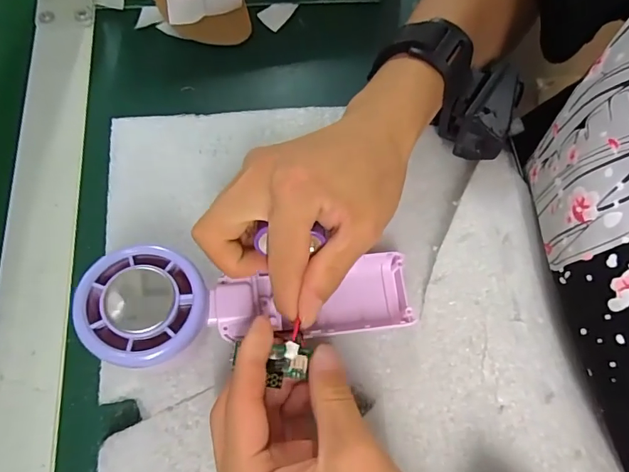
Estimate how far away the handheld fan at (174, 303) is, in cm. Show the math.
Endpoints: (73, 318), (402, 266)
True span: about 17.1 cm
Span in the image = sqrt((402 - 73)^2 + (318 - 266)^2) = 333 px
Focal length: about 440 px
Depth = focal length * true span / span in the image = 440 * 17.1 / 333 = 22.6 cm
